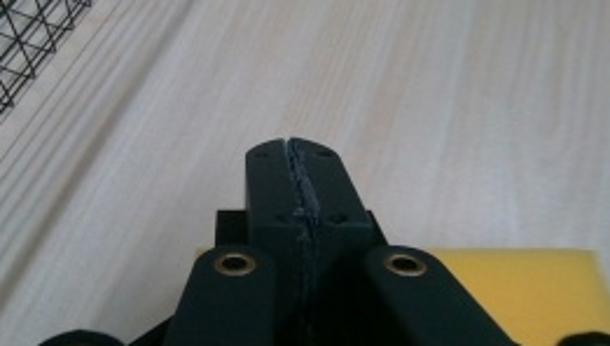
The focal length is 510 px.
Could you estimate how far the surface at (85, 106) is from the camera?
Roughly 173 millimeters.

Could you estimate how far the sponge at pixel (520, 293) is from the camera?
Roughly 173 millimeters.

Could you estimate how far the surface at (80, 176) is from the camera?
Roughly 161 millimeters.

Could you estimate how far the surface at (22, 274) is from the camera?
Roughly 144 millimeters.

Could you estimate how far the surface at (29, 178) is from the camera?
Roughly 157 millimeters.

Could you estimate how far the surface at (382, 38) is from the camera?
Roughly 212 millimeters.

